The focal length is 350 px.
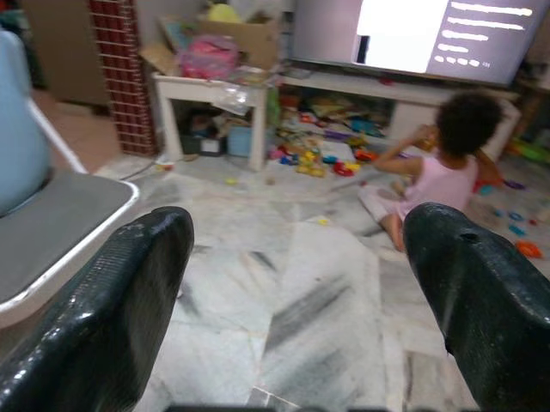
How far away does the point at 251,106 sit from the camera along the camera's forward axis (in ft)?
4.767

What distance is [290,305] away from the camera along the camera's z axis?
104.1cm

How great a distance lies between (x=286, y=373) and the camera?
0.884 metres

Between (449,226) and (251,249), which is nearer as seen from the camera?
(449,226)

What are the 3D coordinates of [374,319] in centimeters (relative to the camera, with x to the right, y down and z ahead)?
(28.1, 34.0, 102.1)

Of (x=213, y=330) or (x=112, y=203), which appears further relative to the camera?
(x=213, y=330)

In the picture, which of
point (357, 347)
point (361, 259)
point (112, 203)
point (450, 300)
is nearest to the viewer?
point (450, 300)

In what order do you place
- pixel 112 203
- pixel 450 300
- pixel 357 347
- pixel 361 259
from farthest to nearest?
pixel 361 259 → pixel 357 347 → pixel 112 203 → pixel 450 300

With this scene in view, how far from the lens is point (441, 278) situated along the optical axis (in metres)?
0.083

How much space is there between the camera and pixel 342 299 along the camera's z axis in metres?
1.069

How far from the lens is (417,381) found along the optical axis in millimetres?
887

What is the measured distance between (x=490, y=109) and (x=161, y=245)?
1.138 meters

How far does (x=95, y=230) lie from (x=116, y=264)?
706mm

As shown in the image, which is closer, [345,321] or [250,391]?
[250,391]

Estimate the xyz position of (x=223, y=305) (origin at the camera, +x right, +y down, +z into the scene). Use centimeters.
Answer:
(-15.9, 30.1, 102.6)

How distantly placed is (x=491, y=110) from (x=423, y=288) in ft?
3.600

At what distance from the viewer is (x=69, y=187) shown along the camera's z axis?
80.1 cm

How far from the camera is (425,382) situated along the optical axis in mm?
886

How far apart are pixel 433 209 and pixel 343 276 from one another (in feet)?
3.576

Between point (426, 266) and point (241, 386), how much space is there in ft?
2.899

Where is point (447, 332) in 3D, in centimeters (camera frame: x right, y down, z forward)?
(3.9, 3.0, 8.1)

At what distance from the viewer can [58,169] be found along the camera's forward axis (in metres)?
0.851
